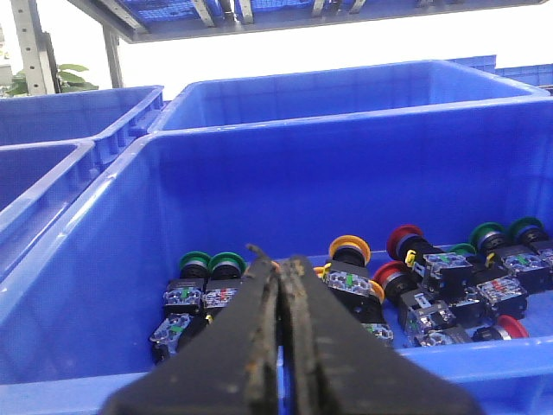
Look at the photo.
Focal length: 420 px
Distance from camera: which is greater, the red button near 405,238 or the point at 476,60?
point at 476,60
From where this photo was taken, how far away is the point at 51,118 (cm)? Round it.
70
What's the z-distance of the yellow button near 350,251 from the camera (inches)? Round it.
15
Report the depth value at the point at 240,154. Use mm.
427
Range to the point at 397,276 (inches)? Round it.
15
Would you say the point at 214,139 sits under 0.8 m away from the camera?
Yes.
